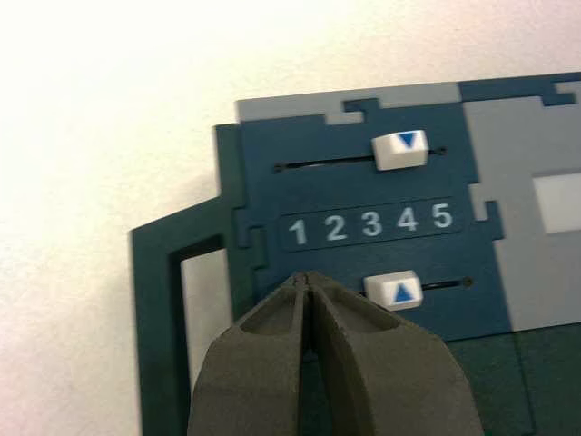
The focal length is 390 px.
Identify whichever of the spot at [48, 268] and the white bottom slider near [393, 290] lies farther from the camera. the spot at [48, 268]
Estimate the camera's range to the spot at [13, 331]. 22.2 cm
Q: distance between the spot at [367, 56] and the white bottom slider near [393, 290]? 19.1 cm
